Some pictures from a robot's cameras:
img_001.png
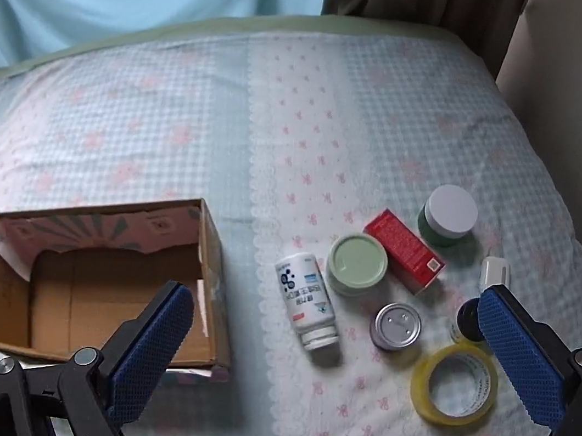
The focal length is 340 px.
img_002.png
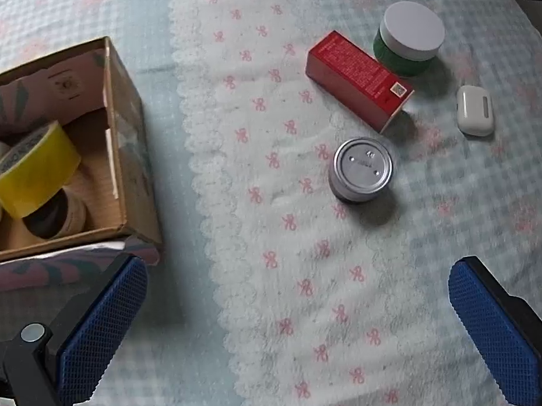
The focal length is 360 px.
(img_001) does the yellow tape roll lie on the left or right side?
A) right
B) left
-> A)
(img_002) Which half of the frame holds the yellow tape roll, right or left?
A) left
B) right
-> A)
